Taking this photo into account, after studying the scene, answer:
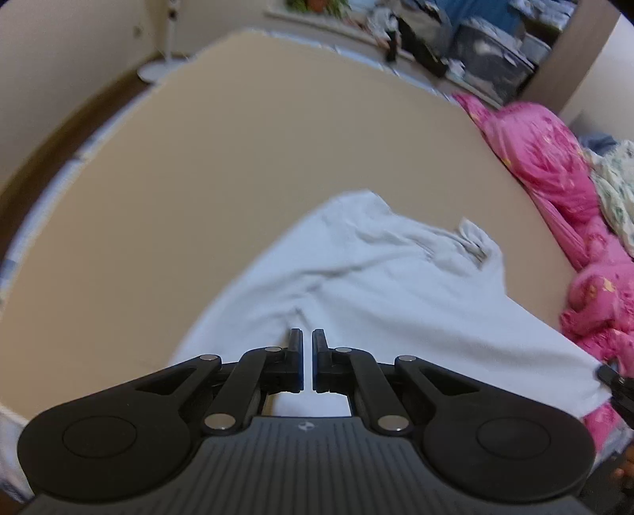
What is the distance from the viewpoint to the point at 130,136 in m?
0.46

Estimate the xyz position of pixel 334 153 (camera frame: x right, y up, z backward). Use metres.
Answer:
(0.067, 0.259, -0.587)

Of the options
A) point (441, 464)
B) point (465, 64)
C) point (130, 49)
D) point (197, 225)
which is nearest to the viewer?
point (441, 464)

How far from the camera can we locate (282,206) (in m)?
0.46

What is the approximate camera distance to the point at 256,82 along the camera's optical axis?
0.70 m

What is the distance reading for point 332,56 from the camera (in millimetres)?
1072

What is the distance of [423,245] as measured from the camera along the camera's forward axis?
0.48 metres

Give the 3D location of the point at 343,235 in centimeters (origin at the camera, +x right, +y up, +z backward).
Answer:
(6.2, 6.4, -43.9)

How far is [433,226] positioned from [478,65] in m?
2.12

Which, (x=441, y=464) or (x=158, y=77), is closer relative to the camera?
(x=441, y=464)

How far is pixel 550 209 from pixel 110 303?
139.1 cm

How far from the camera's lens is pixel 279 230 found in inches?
16.92

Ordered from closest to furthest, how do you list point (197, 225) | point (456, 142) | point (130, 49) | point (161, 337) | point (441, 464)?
point (441, 464), point (161, 337), point (197, 225), point (456, 142), point (130, 49)

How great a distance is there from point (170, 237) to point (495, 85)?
2607 millimetres

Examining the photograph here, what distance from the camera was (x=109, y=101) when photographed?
57.79 inches

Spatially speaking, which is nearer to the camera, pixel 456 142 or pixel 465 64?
pixel 456 142

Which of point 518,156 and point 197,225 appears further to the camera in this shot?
point 518,156

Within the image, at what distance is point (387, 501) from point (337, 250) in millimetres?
387

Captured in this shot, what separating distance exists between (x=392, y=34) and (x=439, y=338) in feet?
7.01

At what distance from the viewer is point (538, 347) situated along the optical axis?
1.529ft

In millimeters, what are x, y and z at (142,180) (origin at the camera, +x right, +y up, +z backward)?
(-252, 155, -414)

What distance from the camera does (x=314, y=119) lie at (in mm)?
654

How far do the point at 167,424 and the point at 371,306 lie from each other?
355 millimetres
